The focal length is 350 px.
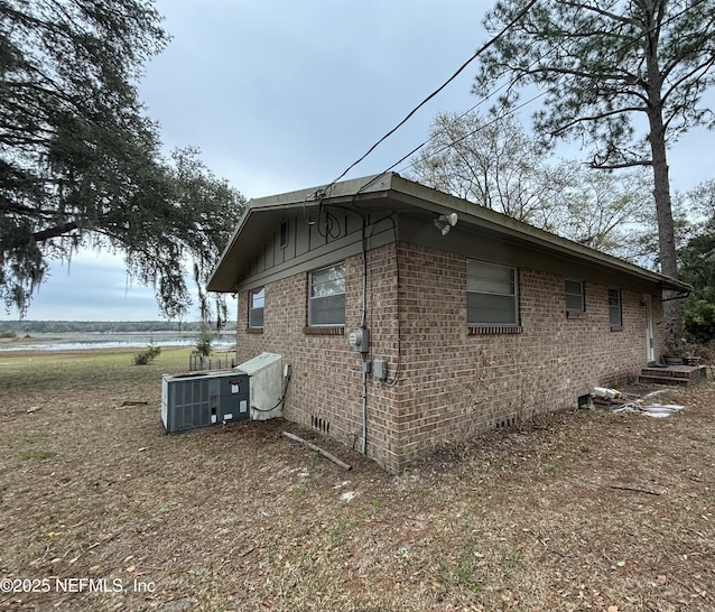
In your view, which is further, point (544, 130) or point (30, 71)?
point (544, 130)

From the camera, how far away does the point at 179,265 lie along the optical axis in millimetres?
11821

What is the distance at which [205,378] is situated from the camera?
18.8ft

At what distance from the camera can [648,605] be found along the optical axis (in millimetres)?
1925

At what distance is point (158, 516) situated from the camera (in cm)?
315

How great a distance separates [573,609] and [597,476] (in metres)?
2.06

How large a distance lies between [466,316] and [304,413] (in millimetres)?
2986

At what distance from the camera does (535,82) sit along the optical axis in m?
11.3

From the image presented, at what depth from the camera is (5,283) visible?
9650mm

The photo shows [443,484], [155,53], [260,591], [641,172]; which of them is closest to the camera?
[260,591]

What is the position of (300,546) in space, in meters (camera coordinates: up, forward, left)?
(-1.80, 2.61, 0.42)

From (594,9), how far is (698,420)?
11.7 m

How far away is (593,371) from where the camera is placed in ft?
22.8

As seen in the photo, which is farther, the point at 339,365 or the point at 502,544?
the point at 339,365

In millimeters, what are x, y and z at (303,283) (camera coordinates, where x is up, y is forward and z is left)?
(389, 5875, 916)

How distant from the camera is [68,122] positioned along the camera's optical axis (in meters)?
8.99

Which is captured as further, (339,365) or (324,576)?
(339,365)

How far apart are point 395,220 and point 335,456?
2.89 m

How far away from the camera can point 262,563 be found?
8.00 ft

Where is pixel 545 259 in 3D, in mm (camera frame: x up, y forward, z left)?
(770, 5757, -3105)

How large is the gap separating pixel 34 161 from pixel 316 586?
1220cm

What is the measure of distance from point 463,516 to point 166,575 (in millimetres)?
2237

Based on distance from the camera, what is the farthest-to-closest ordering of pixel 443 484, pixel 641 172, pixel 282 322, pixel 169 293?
1. pixel 641 172
2. pixel 169 293
3. pixel 282 322
4. pixel 443 484
